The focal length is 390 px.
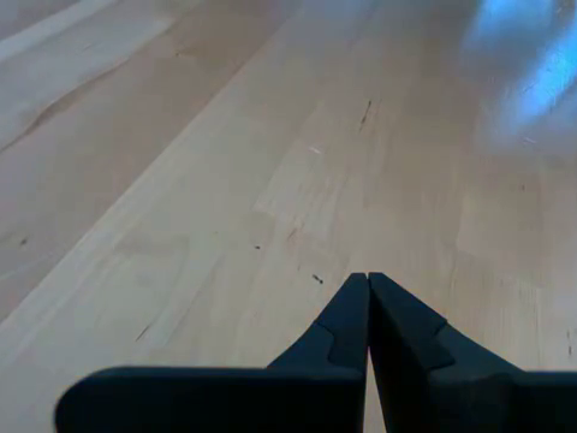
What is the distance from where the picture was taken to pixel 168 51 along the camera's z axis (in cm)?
21.7

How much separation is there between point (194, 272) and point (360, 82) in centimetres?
15.8

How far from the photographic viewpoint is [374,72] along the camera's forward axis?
24.7cm

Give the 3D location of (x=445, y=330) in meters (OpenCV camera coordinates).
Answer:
(0.029, 0.021, 0.068)

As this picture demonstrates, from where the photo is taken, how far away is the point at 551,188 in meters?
0.22

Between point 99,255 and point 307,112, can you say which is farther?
point 307,112

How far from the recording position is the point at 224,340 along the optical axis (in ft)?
0.45

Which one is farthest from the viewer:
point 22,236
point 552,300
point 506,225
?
point 506,225

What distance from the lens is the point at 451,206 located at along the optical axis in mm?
195

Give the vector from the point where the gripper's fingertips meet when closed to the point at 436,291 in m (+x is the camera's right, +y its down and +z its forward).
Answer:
(0.044, 0.013, 0.056)

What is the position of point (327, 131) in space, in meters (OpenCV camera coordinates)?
(0.021, -0.045, 0.207)

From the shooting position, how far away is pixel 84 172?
0.16 m

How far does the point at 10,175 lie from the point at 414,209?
0.17 m

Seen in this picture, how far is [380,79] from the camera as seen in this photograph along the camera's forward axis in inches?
9.59

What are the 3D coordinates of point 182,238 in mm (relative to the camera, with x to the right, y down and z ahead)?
(-41, 9, 155)

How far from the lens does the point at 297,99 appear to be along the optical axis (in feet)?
0.71

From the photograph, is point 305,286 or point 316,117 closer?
point 305,286

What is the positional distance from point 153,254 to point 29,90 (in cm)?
9.9

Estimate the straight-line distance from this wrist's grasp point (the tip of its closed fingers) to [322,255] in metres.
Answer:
0.06

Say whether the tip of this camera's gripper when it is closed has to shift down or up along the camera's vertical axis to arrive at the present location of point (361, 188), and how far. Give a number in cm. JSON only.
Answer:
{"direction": "up", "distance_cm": 3.4}

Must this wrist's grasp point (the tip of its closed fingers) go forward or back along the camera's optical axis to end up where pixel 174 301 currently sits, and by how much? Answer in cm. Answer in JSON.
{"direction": "forward", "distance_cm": 3.4}

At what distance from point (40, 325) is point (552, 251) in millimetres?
225

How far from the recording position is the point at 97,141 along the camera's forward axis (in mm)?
174

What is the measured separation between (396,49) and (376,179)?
0.417ft

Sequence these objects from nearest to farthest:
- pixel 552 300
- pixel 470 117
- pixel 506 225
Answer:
pixel 552 300, pixel 506 225, pixel 470 117

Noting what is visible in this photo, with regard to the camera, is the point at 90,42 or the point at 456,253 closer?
the point at 456,253

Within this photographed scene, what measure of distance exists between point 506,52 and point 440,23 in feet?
0.20
